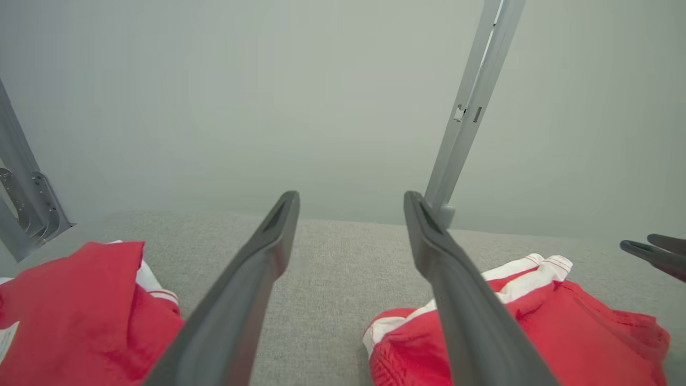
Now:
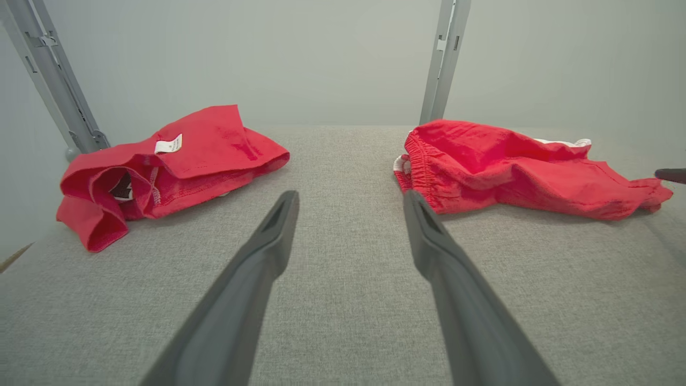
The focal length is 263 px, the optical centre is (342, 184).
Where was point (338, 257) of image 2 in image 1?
out of view
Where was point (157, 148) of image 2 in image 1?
out of view
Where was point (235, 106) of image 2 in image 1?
[129, 254]
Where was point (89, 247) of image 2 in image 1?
out of view
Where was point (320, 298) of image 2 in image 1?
out of view
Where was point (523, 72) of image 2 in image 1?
[551, 155]
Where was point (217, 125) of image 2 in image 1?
[77, 310]
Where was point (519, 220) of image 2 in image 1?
out of view
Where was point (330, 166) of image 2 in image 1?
[279, 368]
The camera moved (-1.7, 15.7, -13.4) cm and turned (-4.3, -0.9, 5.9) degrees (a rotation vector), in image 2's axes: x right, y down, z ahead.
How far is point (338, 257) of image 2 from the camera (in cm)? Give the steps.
In image 1: out of view, so can't triangulate
Depth by eye ≈ 23.1 cm
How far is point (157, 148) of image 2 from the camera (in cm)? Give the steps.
In image 1: out of view, so can't triangulate
Depth by eye ≈ 28.4 cm
